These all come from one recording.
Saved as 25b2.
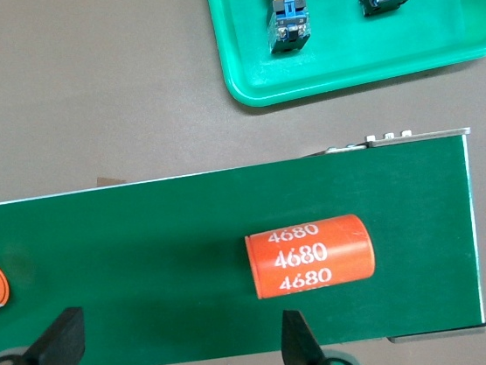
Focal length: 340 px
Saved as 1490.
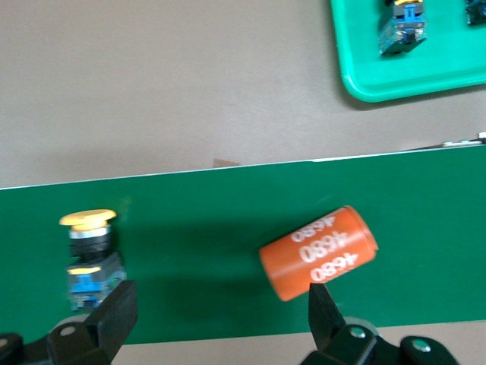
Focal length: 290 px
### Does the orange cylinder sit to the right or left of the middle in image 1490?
right

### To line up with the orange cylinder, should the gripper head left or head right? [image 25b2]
right

